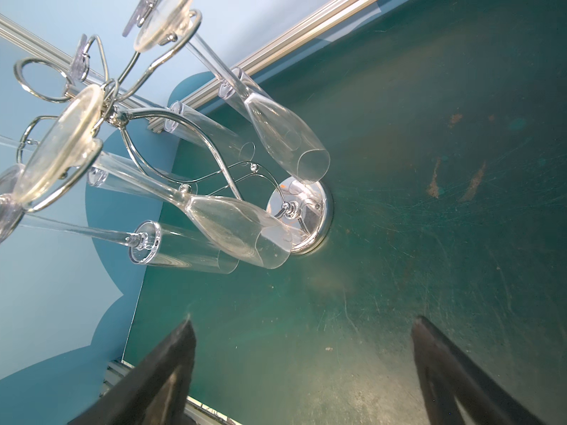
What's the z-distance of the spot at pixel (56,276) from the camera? 67.2 centimetres
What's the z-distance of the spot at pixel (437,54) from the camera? 36.6 centimetres
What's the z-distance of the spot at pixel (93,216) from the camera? 73.5 centimetres
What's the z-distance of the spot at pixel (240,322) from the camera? 47.7 centimetres
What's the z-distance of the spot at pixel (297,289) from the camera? 41.6 centimetres
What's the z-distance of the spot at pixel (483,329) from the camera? 25.6 centimetres
